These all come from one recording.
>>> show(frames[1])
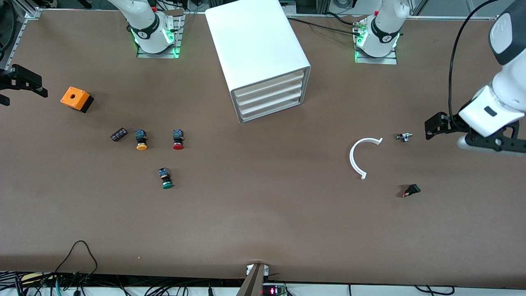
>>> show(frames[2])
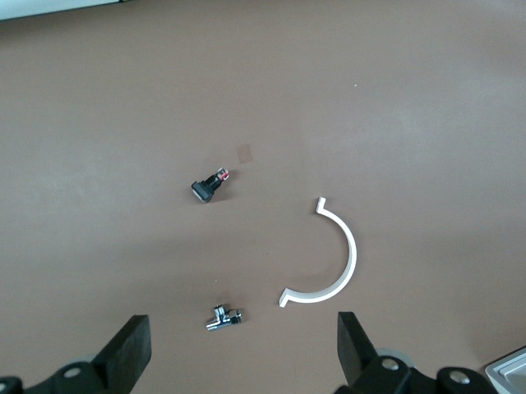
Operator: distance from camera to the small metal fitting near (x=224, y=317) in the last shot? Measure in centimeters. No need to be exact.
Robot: 54 cm
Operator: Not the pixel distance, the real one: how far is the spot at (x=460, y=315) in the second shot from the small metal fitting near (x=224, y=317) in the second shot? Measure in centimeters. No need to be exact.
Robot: 40 cm
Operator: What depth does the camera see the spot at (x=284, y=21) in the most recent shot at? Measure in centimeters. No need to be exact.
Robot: 52 cm
